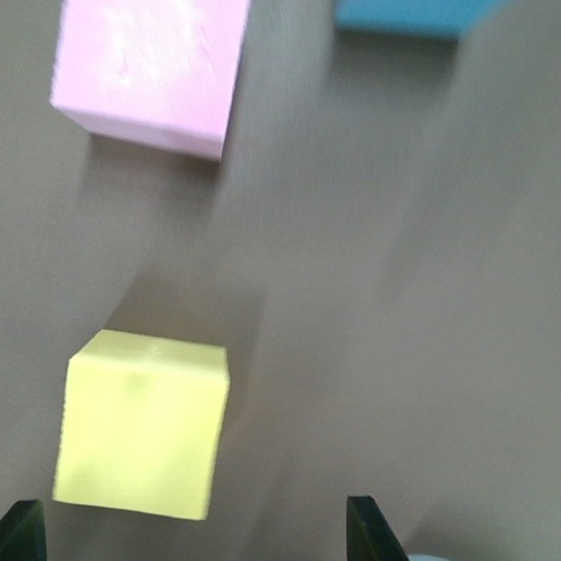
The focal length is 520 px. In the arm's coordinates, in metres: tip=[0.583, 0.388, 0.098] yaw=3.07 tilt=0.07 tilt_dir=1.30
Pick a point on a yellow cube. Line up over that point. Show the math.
Yellow cube: pixel (145, 397)
Going straight down, the gripper lands at: (203, 449)
Error right in the image ≈ -0.023 m
Error up in the image ≈ 0.022 m
Image right, in the arm's axes = (cos(yaw), sin(yaw)) = (cos(3.07), sin(3.07)) = (-0.997, 0.072)
Image up, in the arm's axes = (-sin(yaw), cos(yaw)) = (-0.072, -0.997)
Move = error right × image right + error up × image up = -0.023 × (-0.997, 0.072) + 0.022 × (-0.072, -0.997) = (0.021, -0.024) m
Target = tip + move = (0.583, 0.388) + (0.021, -0.024) = (0.604, 0.364) m
Distance to move = √(0.021² + (-0.024)²) = 0.032 m
Lined up before moving (within 0.02 m)? 0.032 ≥ 0.02, so no
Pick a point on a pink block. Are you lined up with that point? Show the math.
Pink block: pixel (145, 66)
Going straight down, the gripper lands at: (203, 449)
Error right in the image ≈ -0.018 m
Error up in the image ≈ 0.144 m
Image right, in the arm's axes = (cos(yaw), sin(yaw)) = (cos(3.07), sin(3.07)) = (-0.997, 0.072)
Image up, in the arm's axes = (-sin(yaw), cos(yaw)) = (-0.072, -0.997)
Move = error right × image right + error up × image up = -0.018 × (-0.997, 0.072) + 0.144 × (-0.072, -0.997) = (0.008, -0.145) m
Target = tip + move = (0.583, 0.388) + (0.008, -0.145) = (0.591, 0.243) m
Distance to move = √(0.008² + (-0.145)²) = 0.145 m
Lined up (within 0.02 m)? 0.145 ≥ 0.02, so no
